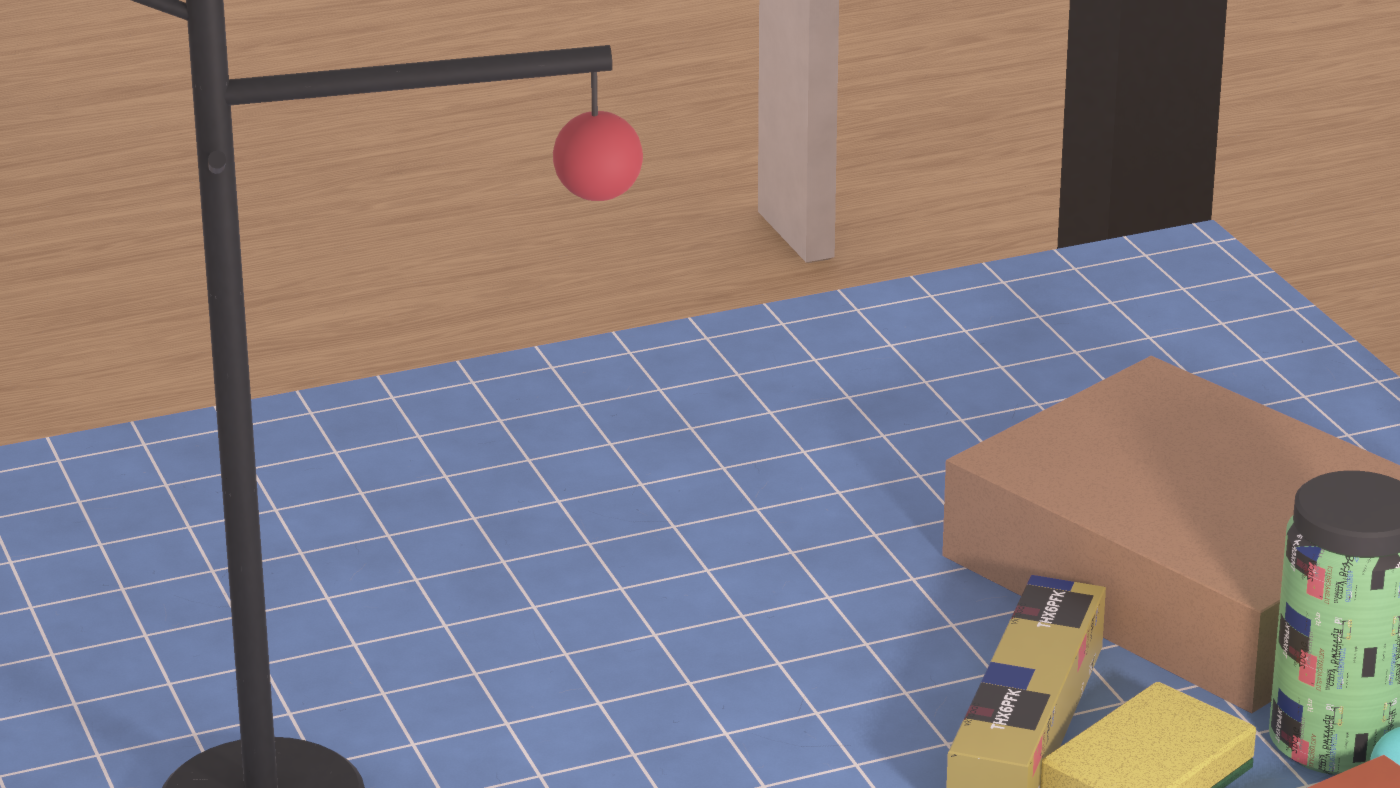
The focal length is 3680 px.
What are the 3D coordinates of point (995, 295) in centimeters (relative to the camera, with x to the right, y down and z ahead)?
(19.3, -6.4, 240.9)

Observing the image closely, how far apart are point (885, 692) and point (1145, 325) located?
46.6cm

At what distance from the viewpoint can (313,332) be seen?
13.388ft

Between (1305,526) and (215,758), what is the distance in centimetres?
57.6

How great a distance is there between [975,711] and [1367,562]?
21.6cm

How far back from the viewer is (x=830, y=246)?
4.224m

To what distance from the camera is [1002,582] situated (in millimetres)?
2091

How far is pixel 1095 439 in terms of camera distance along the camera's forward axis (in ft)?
6.922

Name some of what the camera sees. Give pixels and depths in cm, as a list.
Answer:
- jar (1339,622): 187.8 cm

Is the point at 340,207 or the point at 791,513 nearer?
the point at 791,513

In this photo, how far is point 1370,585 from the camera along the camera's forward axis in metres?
1.865

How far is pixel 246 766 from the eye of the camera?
1.878 metres

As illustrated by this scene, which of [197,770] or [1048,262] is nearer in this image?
[197,770]

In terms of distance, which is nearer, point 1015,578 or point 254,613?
point 254,613

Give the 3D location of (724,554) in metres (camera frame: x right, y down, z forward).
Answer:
(0.014, 0.093, 2.125)

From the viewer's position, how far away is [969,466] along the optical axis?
2083 mm

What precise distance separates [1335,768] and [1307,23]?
9.947ft

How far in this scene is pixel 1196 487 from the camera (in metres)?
2.062
